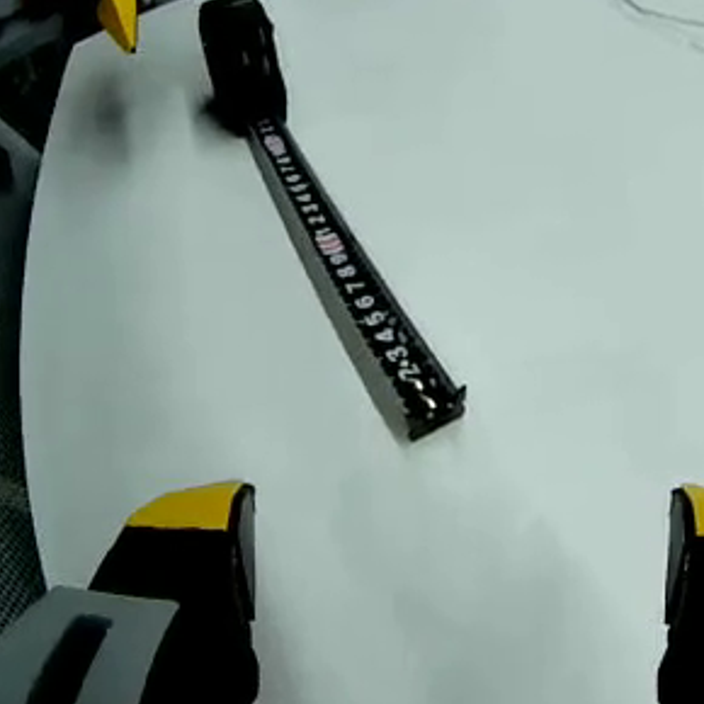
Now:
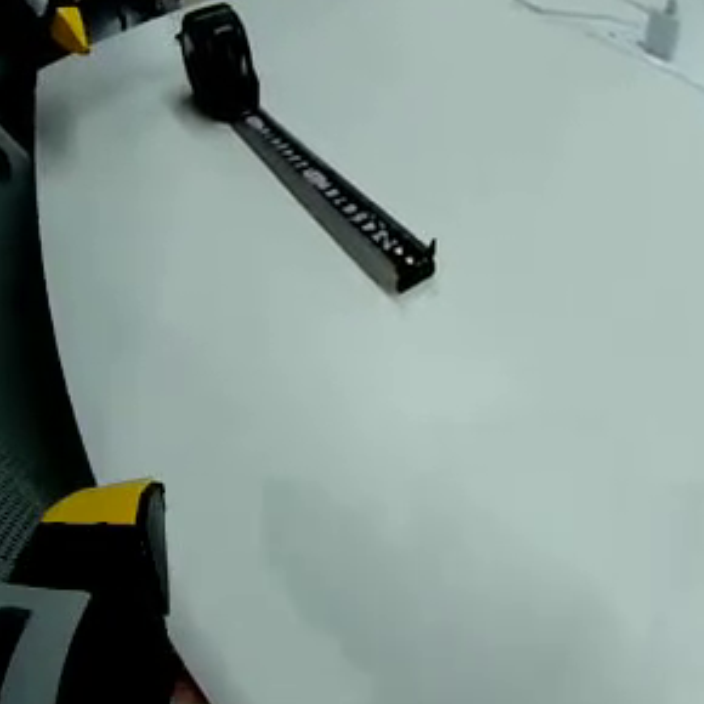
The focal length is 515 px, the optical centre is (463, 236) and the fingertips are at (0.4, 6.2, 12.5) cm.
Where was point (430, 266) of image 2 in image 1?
[458, 409]
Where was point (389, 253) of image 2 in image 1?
[404, 386]
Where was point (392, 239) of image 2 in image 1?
[412, 362]
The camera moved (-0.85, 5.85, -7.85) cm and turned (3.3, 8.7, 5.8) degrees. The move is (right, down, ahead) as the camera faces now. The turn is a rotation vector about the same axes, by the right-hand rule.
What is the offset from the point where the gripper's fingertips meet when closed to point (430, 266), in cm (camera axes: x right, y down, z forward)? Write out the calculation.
Match in image 1: (458, 409)
Lens distortion: small
With the camera's turn undone = (458, 409) rotated by (-3.3, -8.7, -5.8) degrees = (398, 448)
Shift in y = 448 − 266 = 182 px
Pixels from centre = 448 − 236 = 212 px
Depth = (focal length × move down − pixels from centre × move ahead) ÷ shift = (515 × 5.85 − 212 × (-7.85)) ÷ 182 = (3012.75 − (-1664.2)) ÷ 182 = 4676.95 ÷ 182 = 25.7 cm
Right of the camera = (x − centre x) × depth ÷ focal length = (430 − 463) × 25.7 ÷ 515 = -1.6 cm
Down from the camera = (y − centre y) × depth ÷ focal length = (266 − 236) × 25.7 ÷ 515 = 1.5 cm
From the fingertips = (right, down, depth) − fingertips = (-1.6, 1.5, 25.7) − (0.4, 6.2, 12.5) = (-2.0, -4.7, 13.2) cm
Between the fingers? no
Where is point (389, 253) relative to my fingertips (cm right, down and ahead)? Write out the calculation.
Match in image 1: (404, 386)
Lens distortion: small
With the camera's turn undone = (404, 386) rotated by (-3.3, -8.7, -5.8) degrees = (339, 433)
Shift in y = 433 − 253 = 180 px
Pixels from centre = 433 − 236 = 197 px
Depth = (focal length × move down − pixels from centre × move ahead) ÷ shift = (515 × 5.85 − 197 × (-7.85)) ÷ 180 = (3012.75 − (-1546.45)) ÷ 180 = 4559.2 ÷ 180 = 25.3 cm
Right of the camera = (x − centre x) × depth ÷ focal length = (389 − 463) × 25.3 ÷ 515 = -3.6 cm
Down from the camera = (y − centre y) × depth ÷ focal length = (253 − 236) × 25.3 ÷ 515 = 0.8 cm
From the fingertips = (right, down, depth) − fingertips = (-3.6, 0.8, 25.3) − (0.4, 6.2, 12.5) = (-4.0, -5.4, 12.8) cm
Between the fingers? no
